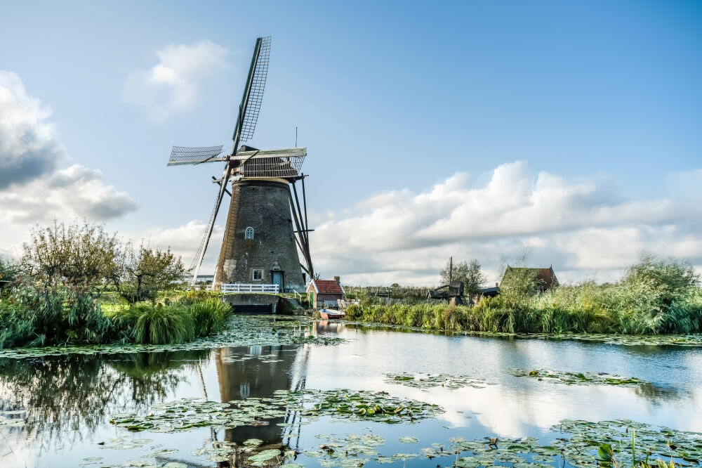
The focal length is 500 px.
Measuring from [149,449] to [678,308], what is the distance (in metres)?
19.9

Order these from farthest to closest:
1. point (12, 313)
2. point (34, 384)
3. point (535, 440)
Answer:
point (12, 313), point (34, 384), point (535, 440)

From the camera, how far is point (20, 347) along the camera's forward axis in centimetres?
1074

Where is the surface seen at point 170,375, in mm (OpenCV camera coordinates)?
(-2856, 2244, 8000)

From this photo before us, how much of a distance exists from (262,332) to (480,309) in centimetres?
832

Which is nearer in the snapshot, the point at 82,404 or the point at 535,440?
the point at 535,440

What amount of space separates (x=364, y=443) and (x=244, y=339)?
958 cm

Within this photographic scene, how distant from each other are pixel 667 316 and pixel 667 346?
5.22m

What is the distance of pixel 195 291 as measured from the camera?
23.0m

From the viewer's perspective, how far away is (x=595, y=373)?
902cm

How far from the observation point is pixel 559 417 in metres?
5.75

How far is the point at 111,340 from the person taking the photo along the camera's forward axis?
11664 millimetres

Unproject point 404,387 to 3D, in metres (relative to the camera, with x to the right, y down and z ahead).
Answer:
(0.79, 2.25, 7.41)

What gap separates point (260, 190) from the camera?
29766 millimetres

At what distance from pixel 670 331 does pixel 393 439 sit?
17.9 meters

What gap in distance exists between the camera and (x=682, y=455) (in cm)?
434

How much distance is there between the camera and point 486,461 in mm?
4141

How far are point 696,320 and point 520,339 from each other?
325 inches

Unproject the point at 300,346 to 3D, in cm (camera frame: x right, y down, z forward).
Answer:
(-125, 279, 1259)

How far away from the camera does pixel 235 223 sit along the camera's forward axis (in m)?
29.8

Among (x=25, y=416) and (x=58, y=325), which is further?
(x=58, y=325)

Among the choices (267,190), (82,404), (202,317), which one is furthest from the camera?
(267,190)

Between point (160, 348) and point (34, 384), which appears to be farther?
point (160, 348)
